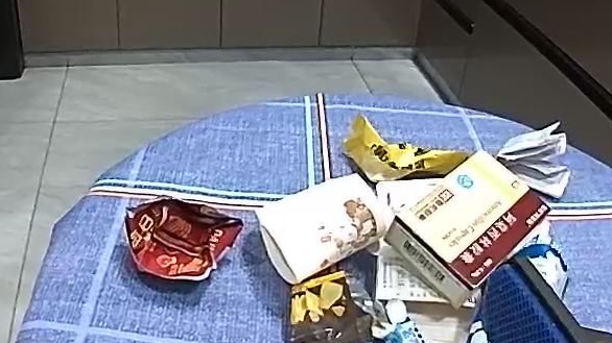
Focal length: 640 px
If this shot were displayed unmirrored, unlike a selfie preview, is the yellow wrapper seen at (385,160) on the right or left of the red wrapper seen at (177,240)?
right
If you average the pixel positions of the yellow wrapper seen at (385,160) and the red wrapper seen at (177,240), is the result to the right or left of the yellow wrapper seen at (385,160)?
left
